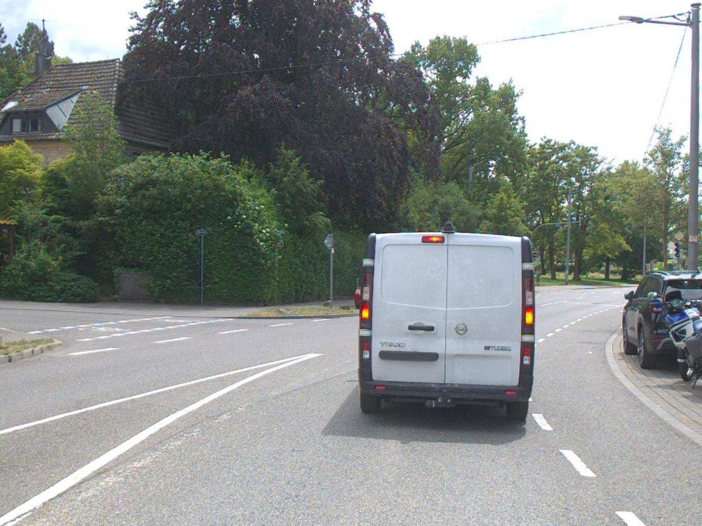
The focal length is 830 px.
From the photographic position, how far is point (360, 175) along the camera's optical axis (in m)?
40.1

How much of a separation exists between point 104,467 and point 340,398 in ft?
13.6

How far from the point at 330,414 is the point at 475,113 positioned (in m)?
57.3

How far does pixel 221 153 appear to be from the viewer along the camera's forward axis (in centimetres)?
3955

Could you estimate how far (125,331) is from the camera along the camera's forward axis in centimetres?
2120

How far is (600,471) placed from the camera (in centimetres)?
666

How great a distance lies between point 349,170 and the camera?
38.4 metres

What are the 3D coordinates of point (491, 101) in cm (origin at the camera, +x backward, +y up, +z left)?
(-6376, 1176, -1069)

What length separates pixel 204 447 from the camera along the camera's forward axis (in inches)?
281

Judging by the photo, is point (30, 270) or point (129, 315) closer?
point (129, 315)

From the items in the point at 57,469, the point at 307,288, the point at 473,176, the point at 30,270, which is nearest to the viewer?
the point at 57,469

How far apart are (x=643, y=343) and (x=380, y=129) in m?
24.9

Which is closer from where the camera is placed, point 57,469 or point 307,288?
point 57,469

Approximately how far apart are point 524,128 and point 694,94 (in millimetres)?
48325

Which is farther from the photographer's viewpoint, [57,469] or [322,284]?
[322,284]

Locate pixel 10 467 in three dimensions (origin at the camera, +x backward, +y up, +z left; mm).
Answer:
(-6245, -1474, 2577)

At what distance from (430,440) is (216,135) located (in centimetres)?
3355

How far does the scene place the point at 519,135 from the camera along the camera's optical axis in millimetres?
71117

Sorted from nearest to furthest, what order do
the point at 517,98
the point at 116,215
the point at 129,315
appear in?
the point at 129,315 → the point at 116,215 → the point at 517,98

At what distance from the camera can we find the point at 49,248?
105 ft

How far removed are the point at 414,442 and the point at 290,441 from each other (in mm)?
1141

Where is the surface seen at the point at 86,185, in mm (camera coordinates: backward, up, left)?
(-32622, 2890, 10385)

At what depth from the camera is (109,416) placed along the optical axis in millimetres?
8447
